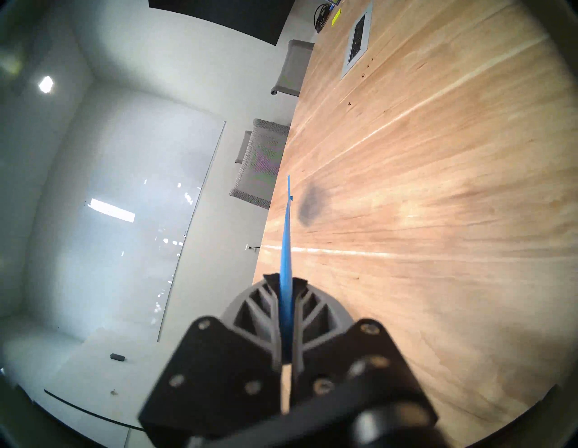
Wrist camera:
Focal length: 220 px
Does the spot at (x=160, y=287) lie beyond 4 feet of the camera? Answer: yes
The spot at (x=318, y=306) closer than the spot at (x=322, y=126)? Answer: yes
How far is the spot at (x=197, y=190) from me, looking through this camera? Answer: Depth: 8.2 feet.
What depth does the camera see the spot at (x=145, y=232) at? Answer: Maybe 7.5 feet.
The spot at (x=277, y=145) nearer to the lens than the spot at (x=154, y=279)? Answer: yes
Please determine how far apart the spot at (x=145, y=232) and the spot at (x=322, y=126) are. Answer: roughly 7.9 feet
